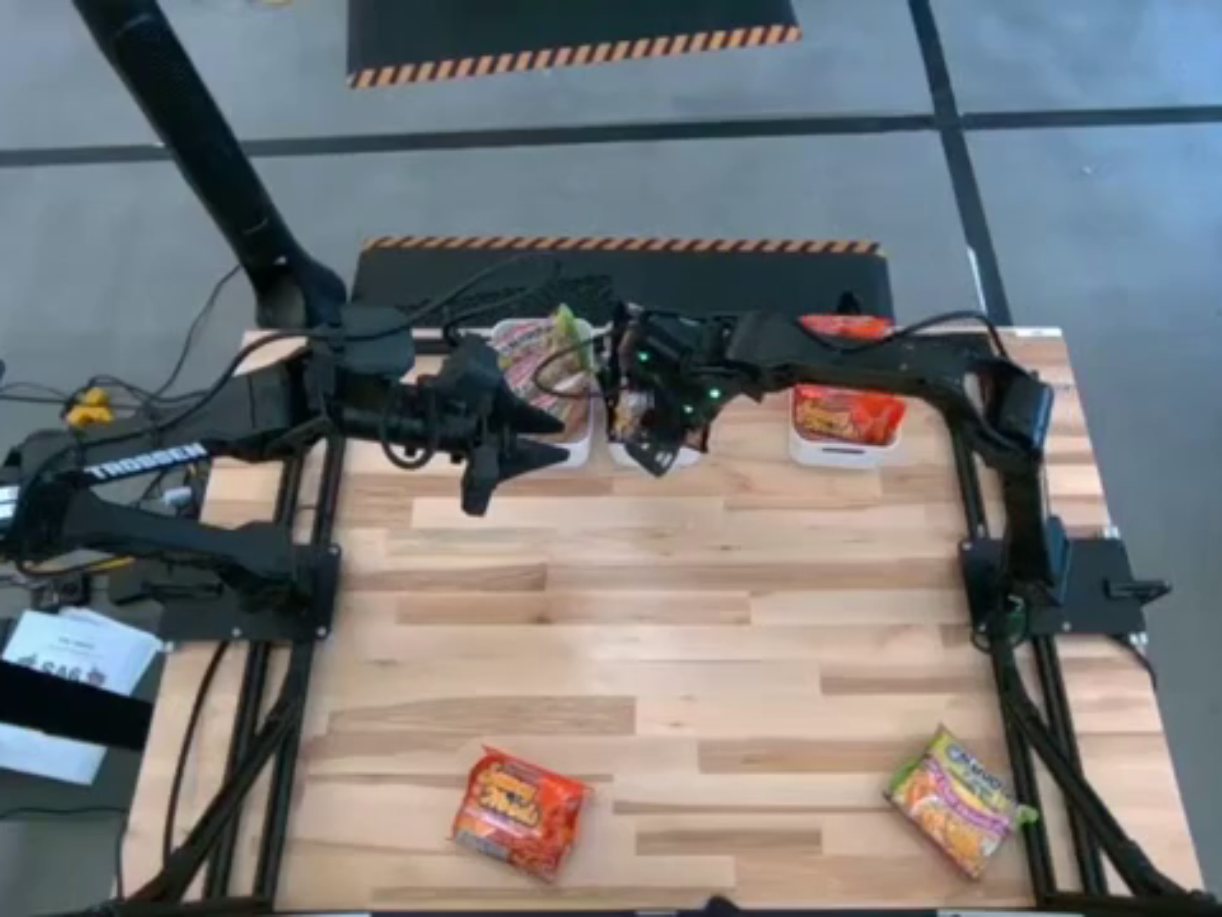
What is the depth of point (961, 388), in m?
0.705
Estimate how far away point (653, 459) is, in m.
0.918
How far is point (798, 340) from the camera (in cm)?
77.5
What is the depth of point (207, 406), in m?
0.666
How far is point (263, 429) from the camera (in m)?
0.650
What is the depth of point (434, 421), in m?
0.709
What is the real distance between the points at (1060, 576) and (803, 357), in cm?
44.8
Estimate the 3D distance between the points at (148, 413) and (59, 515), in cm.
11.7
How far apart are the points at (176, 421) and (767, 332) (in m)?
0.525
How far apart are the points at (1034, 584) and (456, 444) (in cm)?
65.2
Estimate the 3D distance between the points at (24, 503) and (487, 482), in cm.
37.1
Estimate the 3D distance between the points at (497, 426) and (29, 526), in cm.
39.4
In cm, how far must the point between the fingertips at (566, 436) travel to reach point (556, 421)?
2.0
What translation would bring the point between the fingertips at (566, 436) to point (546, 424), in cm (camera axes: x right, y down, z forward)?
-2.1, -1.3, 0.9
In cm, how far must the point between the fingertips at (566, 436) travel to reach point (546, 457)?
3.6
